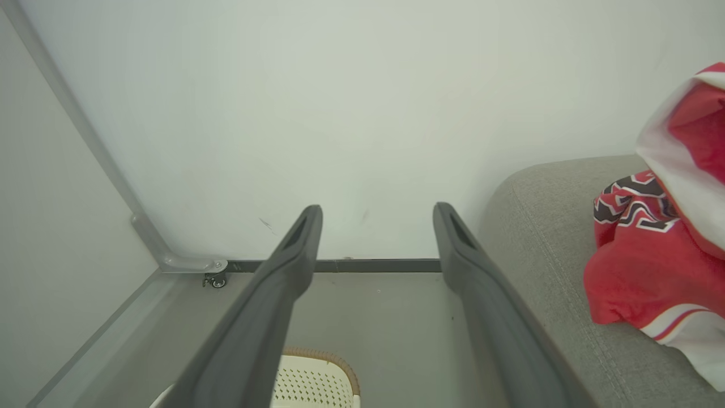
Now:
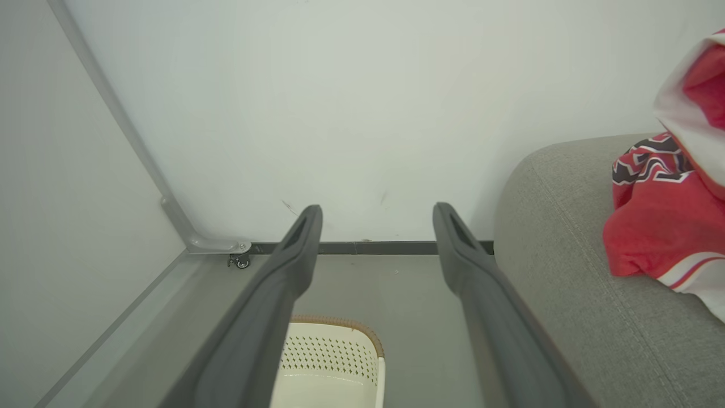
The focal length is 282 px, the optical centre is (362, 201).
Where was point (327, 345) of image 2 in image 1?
[302, 377]
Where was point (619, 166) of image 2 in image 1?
[601, 205]
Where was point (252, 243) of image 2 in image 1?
[229, 261]
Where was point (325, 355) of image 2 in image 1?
[301, 386]
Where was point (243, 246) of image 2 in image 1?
[219, 264]
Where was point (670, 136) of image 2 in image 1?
[654, 177]
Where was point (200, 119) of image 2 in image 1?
[171, 135]
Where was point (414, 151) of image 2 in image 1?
[394, 170]
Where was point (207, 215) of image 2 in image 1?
[181, 232]
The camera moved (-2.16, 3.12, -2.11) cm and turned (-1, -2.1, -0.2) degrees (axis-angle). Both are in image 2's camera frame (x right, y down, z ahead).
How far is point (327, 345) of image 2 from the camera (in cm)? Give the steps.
Same point in image 1: (302, 377)
Lens distortion: small
With the camera's turn undone = (302, 377) rotated by (1, 2.1, 0.2) degrees = (313, 369)
Disparity in y = 369 - 345 = 24 px
Pixels from centre = 369 - 201 = 168 px
Depth = (focal length * move down - pixels from centre * move ahead) / disparity = (282 * 3.12 - 168 * (-2.11)) / 24 = (879.84 - (-354.48)) / 24 = 1234.32 / 24 = 51.4 cm
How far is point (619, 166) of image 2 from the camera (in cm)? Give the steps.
Same point in image 1: (601, 205)
Lens distortion: too large to triangulate
Estimated depth: about 25.0 cm
